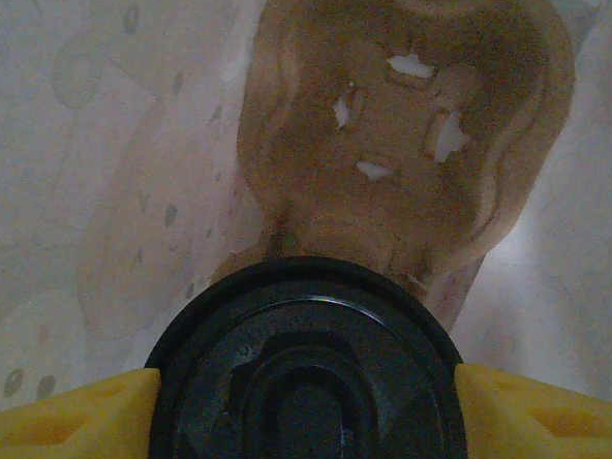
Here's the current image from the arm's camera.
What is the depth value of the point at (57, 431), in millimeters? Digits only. 71
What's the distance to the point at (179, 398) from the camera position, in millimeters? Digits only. 87
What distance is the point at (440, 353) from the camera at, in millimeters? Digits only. 92
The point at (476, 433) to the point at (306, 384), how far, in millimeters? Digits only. 35
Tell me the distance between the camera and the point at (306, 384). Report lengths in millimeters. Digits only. 88
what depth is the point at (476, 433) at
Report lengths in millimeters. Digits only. 78
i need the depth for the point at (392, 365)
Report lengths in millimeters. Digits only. 90
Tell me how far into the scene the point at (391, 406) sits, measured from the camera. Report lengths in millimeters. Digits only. 87
